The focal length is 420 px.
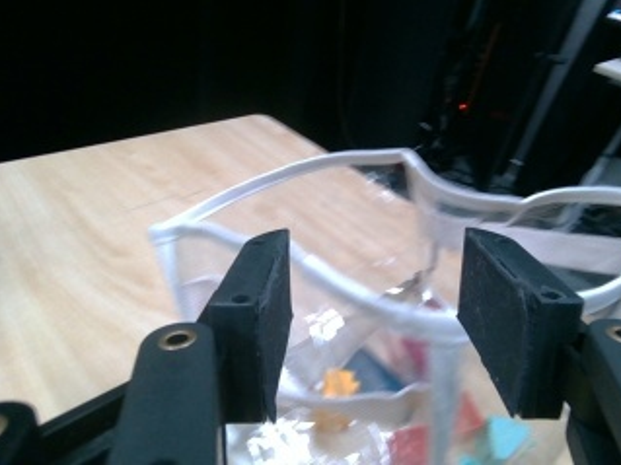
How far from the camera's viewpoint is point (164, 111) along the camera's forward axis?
1475 mm

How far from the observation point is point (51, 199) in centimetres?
47.2

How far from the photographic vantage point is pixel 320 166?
0.995 ft

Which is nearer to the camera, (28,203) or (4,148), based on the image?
(28,203)

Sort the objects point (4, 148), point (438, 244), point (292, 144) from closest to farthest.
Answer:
point (438, 244), point (292, 144), point (4, 148)

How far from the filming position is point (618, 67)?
1.232 meters

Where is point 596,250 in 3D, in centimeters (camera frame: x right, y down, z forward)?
(20.0, 1.2, 28.0)

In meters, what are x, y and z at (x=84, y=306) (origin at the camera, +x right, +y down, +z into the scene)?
(-0.187, 0.062, 0.367)

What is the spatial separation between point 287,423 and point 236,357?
0.261m

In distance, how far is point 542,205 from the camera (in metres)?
0.258

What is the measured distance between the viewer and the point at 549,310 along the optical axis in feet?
0.218

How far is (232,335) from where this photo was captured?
0.071 metres

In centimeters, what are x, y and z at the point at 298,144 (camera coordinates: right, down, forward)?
(-1.7, -13.7, 66.4)

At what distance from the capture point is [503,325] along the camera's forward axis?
0.077 meters

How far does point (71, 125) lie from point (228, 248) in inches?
51.38

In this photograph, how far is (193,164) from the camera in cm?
57.1

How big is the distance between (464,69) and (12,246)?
194.3 cm

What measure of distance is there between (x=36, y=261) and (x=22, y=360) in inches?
4.31

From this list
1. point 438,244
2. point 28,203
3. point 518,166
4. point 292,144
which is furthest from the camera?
point 518,166

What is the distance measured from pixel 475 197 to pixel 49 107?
1331 mm

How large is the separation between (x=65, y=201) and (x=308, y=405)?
1.327 ft

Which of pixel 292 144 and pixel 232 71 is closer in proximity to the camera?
pixel 292 144

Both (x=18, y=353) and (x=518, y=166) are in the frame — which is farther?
(x=518, y=166)
